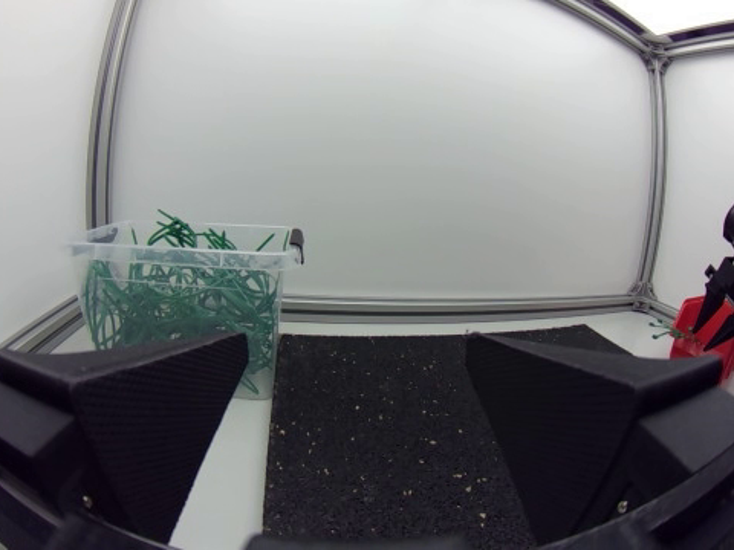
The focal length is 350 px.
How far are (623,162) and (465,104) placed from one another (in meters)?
0.50

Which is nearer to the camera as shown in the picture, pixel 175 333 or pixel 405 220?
pixel 175 333

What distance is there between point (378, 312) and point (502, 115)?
1.520 feet

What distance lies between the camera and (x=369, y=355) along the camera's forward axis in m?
0.48

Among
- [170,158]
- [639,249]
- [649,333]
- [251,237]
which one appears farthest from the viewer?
[639,249]

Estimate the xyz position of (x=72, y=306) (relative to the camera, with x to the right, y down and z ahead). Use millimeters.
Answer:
(-486, 64, 422)

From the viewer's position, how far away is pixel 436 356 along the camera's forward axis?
1.603ft

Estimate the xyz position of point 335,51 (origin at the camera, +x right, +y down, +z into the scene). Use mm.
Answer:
(-54, -397, 523)

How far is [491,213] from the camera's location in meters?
0.66

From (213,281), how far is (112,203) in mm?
421

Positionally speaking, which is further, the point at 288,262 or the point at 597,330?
the point at 597,330

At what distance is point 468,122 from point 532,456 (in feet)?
2.13

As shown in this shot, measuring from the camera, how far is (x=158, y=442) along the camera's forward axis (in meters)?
0.06

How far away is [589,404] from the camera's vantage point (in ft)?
0.18

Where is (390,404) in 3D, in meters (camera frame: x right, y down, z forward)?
(0.027, 0.145, 0.370)

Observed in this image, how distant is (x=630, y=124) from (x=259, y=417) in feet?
3.44

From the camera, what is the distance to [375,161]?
594mm

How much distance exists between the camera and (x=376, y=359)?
1.533 ft

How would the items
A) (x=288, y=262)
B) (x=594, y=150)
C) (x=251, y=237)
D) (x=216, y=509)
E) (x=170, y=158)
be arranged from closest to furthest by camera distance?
(x=216, y=509), (x=288, y=262), (x=251, y=237), (x=170, y=158), (x=594, y=150)

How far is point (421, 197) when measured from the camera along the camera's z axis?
62.7 cm

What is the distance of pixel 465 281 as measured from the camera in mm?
692

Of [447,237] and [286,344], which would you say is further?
[447,237]

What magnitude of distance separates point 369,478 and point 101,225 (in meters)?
0.59
